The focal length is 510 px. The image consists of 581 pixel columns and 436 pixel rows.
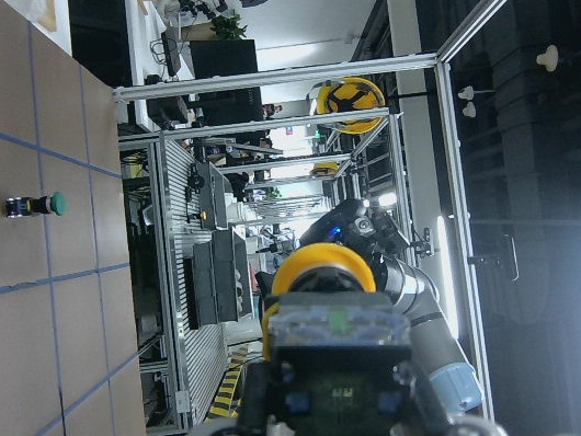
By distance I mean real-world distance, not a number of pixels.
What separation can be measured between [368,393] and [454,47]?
1283 mm

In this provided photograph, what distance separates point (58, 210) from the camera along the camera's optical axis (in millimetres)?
808

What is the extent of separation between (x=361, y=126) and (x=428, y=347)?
1.734 meters

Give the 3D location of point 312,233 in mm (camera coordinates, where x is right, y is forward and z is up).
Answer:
(23, 527, -16)

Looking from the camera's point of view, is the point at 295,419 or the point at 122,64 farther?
the point at 122,64

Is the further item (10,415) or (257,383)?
(10,415)

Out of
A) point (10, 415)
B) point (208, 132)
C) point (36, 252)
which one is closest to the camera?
point (10, 415)

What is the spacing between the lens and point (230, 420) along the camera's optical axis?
0.419 feet

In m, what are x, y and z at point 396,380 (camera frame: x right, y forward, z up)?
(0.026, 0.128, -0.041)

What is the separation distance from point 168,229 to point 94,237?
31.74 inches

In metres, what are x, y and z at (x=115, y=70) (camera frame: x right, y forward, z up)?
(-0.690, 2.002, 0.583)

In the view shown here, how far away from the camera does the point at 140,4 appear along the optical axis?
217.4cm

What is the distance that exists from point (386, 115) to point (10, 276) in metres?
1.580

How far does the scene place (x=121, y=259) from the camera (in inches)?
51.96

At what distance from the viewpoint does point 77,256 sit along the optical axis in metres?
1.049

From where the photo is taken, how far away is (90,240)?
112.7 cm

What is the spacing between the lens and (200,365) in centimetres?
226.3

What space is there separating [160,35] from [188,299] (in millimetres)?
1323

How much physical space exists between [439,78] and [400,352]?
1.394 metres

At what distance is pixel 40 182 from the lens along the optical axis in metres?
0.918

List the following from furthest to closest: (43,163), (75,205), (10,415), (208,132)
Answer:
(208,132)
(75,205)
(43,163)
(10,415)

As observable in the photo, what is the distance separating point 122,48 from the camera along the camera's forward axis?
2.004m

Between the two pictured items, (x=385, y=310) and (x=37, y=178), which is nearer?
(x=385, y=310)
